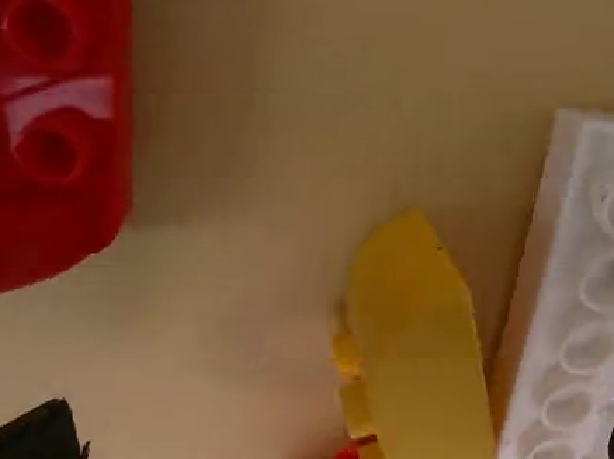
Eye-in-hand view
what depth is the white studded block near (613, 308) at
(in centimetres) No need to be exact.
It's 11 centimetres away.
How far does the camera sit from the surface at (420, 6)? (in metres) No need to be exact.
The depth is 0.09 metres.
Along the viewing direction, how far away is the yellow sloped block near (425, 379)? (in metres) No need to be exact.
Around 0.09 metres.
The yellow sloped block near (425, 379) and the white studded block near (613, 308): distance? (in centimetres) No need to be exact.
Roughly 5 centimetres in a straight line.
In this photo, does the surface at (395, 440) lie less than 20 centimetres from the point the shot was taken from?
Yes.
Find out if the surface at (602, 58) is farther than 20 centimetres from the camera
No.
